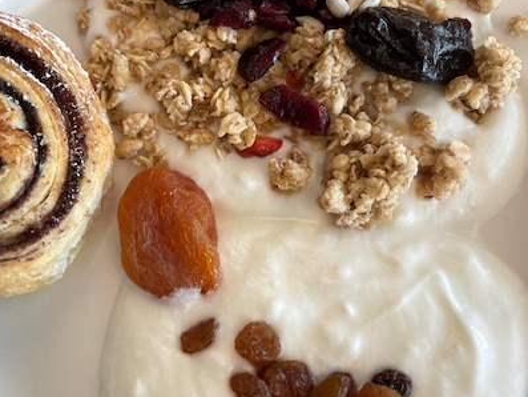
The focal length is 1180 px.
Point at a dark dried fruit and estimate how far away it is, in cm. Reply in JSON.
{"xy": [411, 44], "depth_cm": 36.5}
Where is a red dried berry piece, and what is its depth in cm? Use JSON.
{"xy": [295, 109], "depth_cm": 37.2}
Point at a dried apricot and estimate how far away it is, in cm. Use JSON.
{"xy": [168, 233], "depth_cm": 36.0}
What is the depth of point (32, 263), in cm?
35.0
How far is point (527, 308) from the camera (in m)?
0.36
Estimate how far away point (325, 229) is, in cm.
36.9
